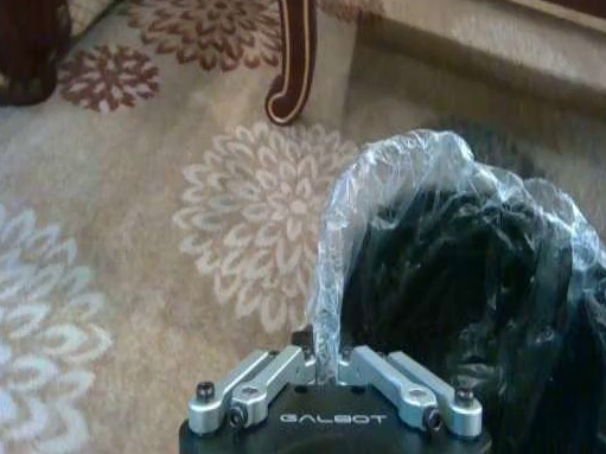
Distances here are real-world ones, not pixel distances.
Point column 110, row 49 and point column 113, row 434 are 73 centimetres apart.
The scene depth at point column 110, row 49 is 92 centimetres.
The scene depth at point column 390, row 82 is 106 centimetres.
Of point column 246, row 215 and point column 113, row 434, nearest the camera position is point column 113, row 434.
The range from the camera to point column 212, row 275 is 62 centimetres.
